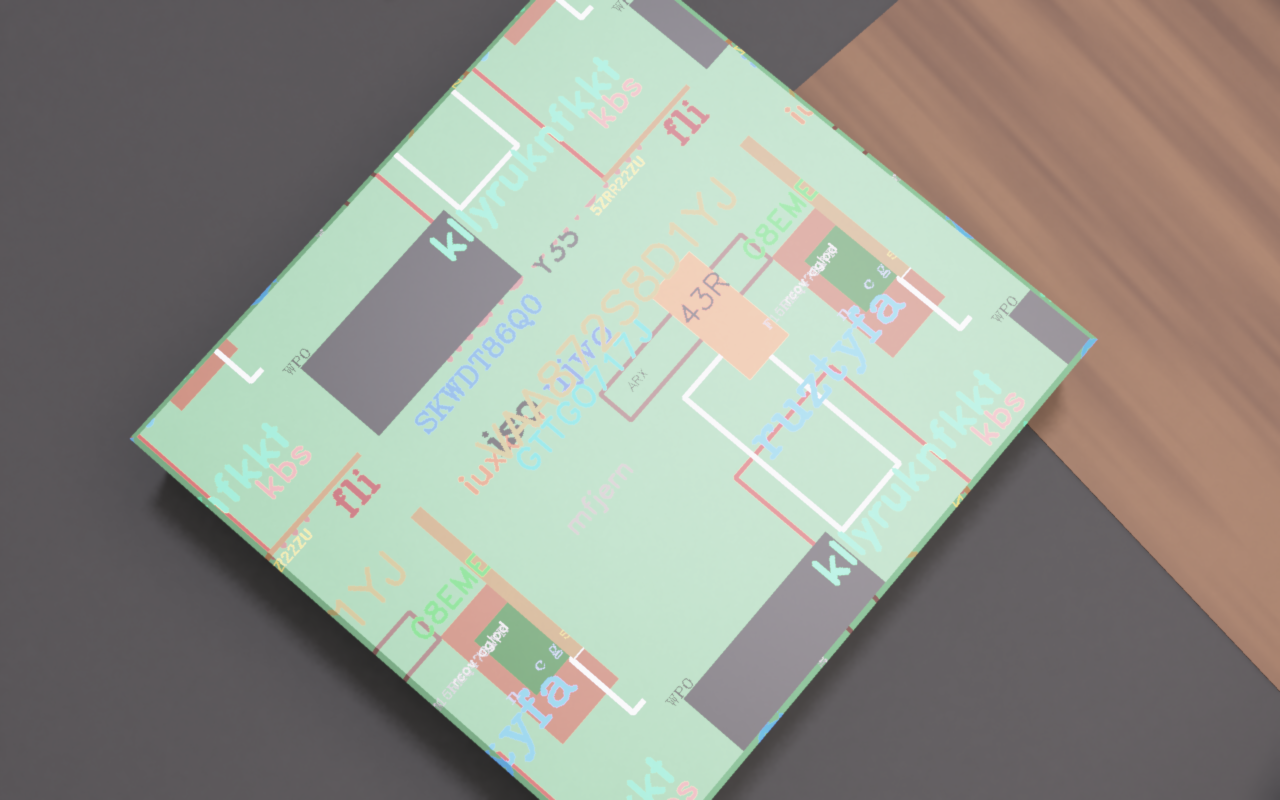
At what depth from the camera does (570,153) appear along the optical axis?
0.924ft

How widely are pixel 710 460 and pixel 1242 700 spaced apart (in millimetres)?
83

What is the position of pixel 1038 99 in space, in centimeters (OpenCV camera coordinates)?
(5.8, -4.3, 30.8)

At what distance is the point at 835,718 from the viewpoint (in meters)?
0.293

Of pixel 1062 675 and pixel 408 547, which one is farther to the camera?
pixel 1062 675

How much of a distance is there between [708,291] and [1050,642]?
0.228ft

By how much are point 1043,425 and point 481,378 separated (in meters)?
0.081

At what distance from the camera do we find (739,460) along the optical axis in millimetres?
274

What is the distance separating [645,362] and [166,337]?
73mm

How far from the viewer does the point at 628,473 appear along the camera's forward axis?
0.274m

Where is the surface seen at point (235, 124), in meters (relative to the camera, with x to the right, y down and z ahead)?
(-0.058, -0.040, 0.308)

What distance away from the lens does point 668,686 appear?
0.269 meters

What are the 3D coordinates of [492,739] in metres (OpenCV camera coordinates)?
(-0.019, 0.043, 0.268)

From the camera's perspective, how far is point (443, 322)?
27.8 centimetres

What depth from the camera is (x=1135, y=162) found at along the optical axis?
30.7 cm

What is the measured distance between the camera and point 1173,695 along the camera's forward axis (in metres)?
0.293

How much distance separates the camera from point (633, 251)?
27.9 centimetres

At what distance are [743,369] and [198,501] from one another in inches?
3.16

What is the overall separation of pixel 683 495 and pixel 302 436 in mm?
50
